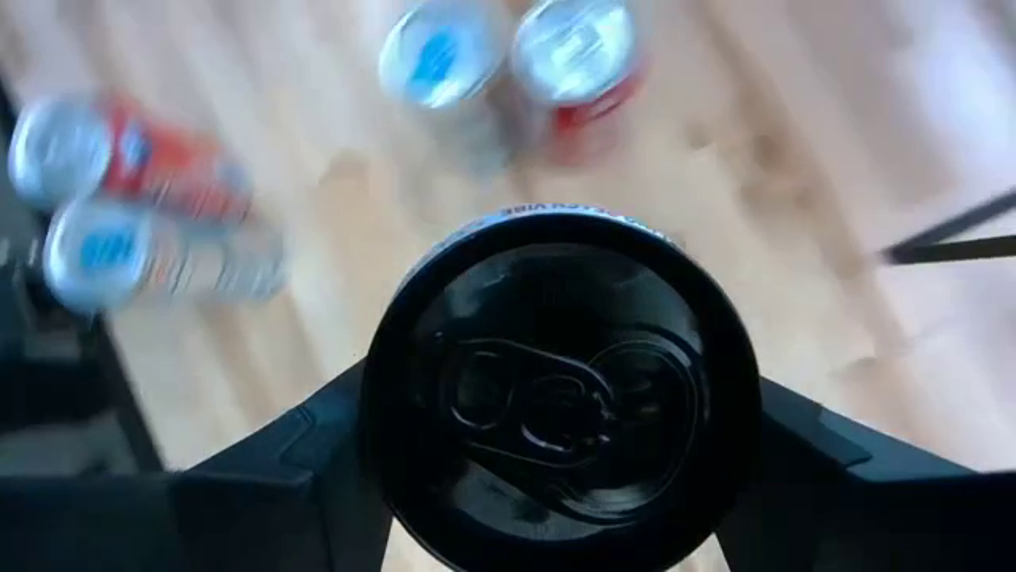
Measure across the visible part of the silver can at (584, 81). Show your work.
True size ~ 5.8 cm
Edge pixels: (518, 81), (638, 81)
Size in pixels = 638 - 518 = 120 px
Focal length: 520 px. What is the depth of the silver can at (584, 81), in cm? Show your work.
Distance = focal length * true size / size in pixels = 520 * 5.8 / 120 = 25.1 cm
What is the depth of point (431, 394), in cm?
7.3
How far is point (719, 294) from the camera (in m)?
0.072
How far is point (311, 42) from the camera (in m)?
0.380
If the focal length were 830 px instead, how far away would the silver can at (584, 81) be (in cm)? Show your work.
Distance = focal length * true size / size in pixels = 830 * 5.8 / 120 = 40.1 cm
